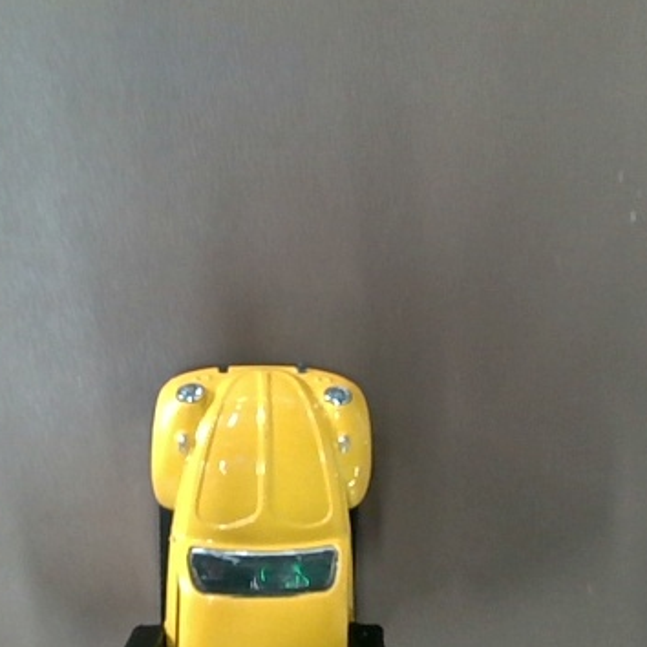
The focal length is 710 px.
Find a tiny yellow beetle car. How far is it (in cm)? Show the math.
Pixel: (260, 589)
Edges: (163, 592), (353, 592)
Size in the image = 353 - 163 = 190 px
True size ~ 3.8 cm
Distance from the camera = focal length * true size / size in the image = 710 * 3.8 / 190 = 14.2 cm
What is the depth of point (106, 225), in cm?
15.2
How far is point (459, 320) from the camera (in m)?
0.164
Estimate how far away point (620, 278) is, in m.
0.167
